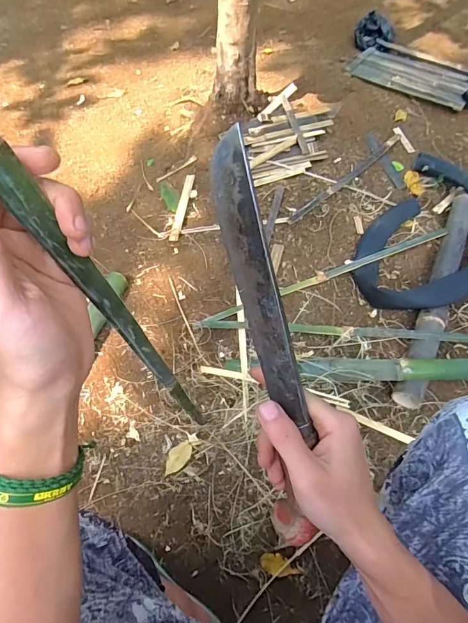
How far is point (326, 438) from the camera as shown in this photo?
294 millimetres

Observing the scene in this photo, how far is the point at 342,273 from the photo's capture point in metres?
1.08

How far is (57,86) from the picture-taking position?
1687 millimetres

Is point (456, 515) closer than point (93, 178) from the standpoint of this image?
Yes

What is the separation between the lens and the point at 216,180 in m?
0.28

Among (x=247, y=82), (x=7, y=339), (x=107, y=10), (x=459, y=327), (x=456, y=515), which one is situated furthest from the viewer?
(x=107, y=10)

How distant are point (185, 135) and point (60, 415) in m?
1.25

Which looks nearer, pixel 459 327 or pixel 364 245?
pixel 459 327

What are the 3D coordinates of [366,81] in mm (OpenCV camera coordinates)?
(532, -926, 1620)

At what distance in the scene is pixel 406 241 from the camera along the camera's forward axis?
1129 mm

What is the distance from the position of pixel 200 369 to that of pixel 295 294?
1.024 feet

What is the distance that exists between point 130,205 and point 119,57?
1.08 m

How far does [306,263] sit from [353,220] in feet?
0.70

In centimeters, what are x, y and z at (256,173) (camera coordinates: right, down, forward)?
(6.5, -40.8, 118.1)

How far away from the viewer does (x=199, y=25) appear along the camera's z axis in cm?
205.9

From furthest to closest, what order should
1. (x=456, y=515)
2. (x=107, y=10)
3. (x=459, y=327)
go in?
(x=107, y=10) → (x=459, y=327) → (x=456, y=515)

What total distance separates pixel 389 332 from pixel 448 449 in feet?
1.80

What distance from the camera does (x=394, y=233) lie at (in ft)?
3.75

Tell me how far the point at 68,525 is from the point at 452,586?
13.92 inches

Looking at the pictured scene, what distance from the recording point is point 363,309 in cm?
101.4

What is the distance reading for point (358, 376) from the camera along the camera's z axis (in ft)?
2.74

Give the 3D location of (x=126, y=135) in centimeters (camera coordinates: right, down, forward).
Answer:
(-37.5, -61.7, 140.4)

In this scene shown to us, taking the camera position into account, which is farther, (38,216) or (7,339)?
(38,216)
